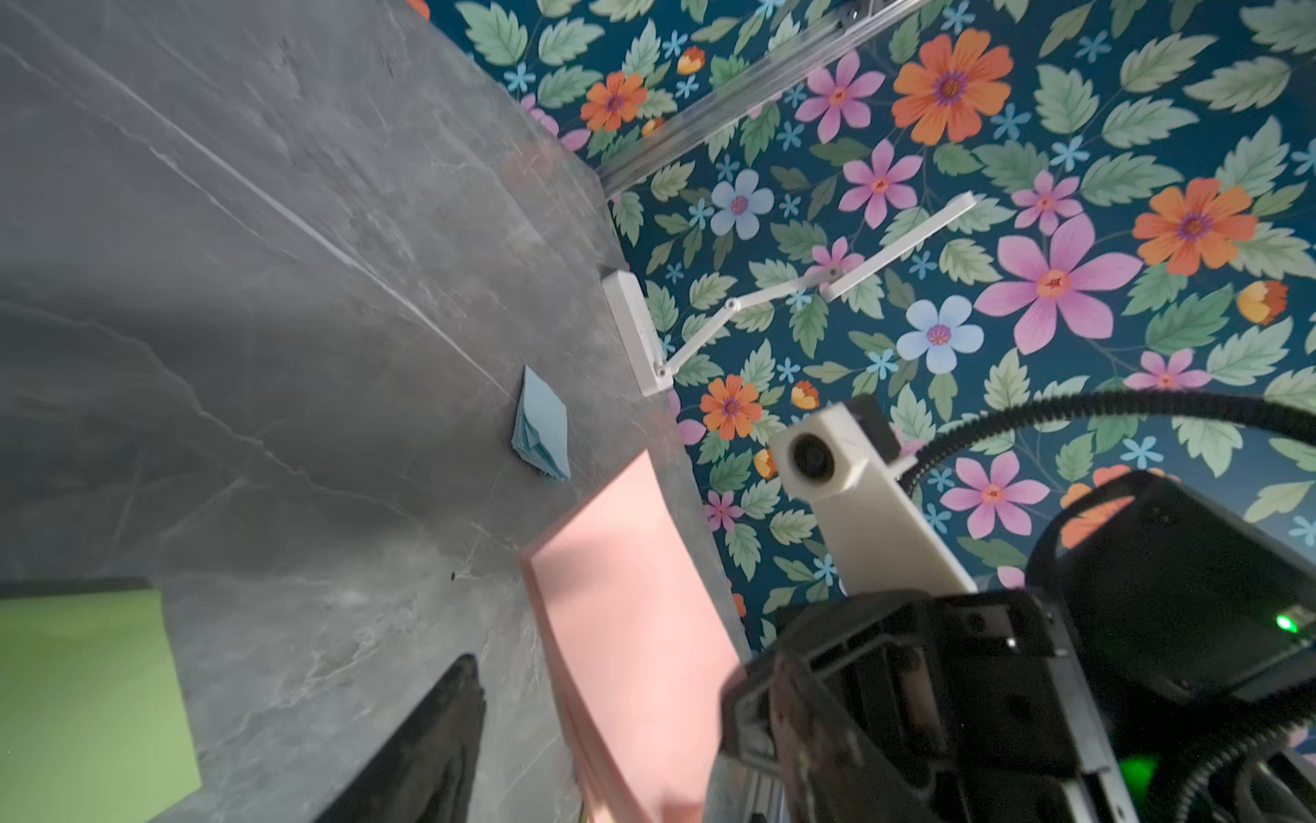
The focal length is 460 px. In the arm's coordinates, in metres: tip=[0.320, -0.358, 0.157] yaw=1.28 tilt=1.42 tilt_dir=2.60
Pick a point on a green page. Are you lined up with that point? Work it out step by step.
Green page: pixel (98, 758)
Where the gripper would land if it went straight down: (253, 760)
Offset right in the picture: about -0.037 m
Offset up in the picture: about -0.007 m
Picture right, in the arm's axes = (cos(yaw), sin(yaw)) = (cos(1.28), sin(1.28)) = (0.287, 0.958)
Picture up, in the arm's axes = (-sin(yaw), cos(yaw)) = (-0.958, 0.287)
Move = offset right * picture right + offset up * picture up = -0.037 * (0.287, 0.958) + (-0.007) * (-0.958, 0.287) = (-0.004, -0.037) m
New position = tip + move = (0.320, -0.358) + (-0.004, -0.037) = (0.316, -0.395) m
Distance to move = sqrt((-0.004)^2 + (-0.037)^2) = 0.037 m
Lined up (within 0.02 m)? 0.037 >= 0.02, so no
